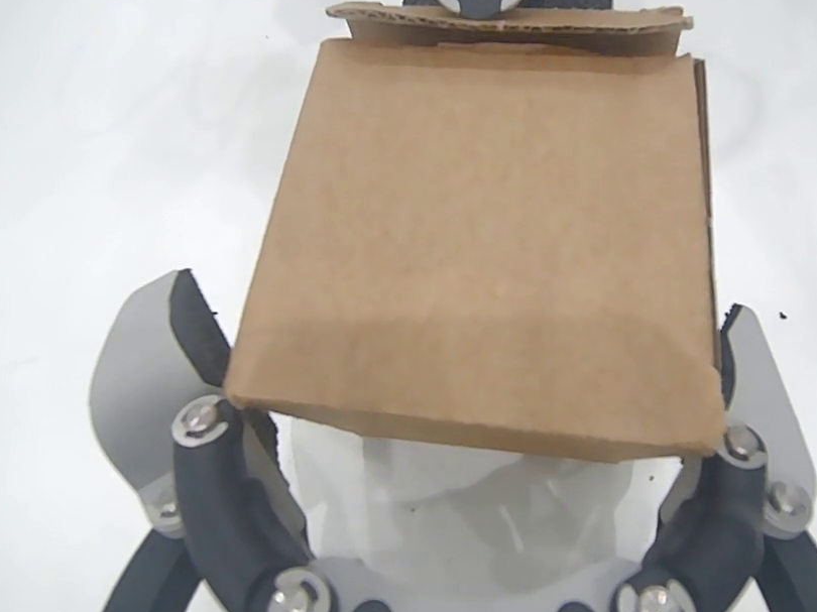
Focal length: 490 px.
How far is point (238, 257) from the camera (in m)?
0.179
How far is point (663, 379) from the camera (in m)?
0.074
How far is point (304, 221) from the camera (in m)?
0.087
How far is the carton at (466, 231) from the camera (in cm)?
8.6
